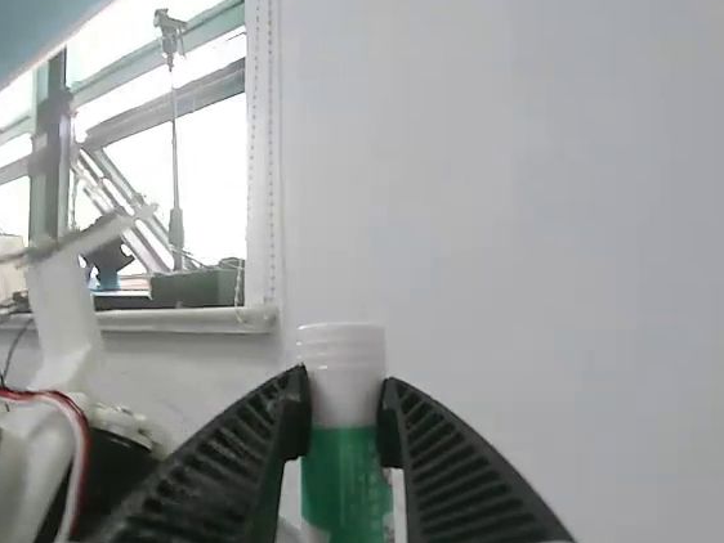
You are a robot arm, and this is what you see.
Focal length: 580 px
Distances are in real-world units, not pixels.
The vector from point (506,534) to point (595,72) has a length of 0.461 m.
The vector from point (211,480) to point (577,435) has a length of 0.426 m.
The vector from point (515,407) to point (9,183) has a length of 1.470 m.
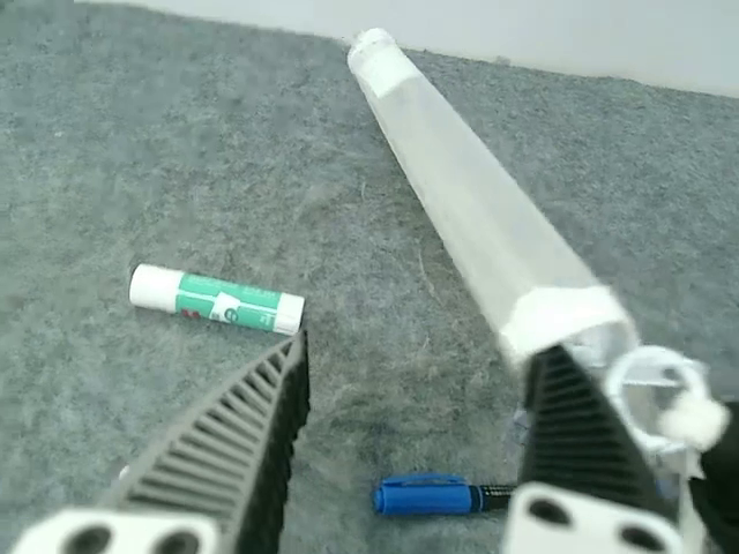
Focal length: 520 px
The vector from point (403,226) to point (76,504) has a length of 0.195 m.
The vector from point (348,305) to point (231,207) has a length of 0.086 m.
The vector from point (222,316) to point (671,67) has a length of 0.397 m.
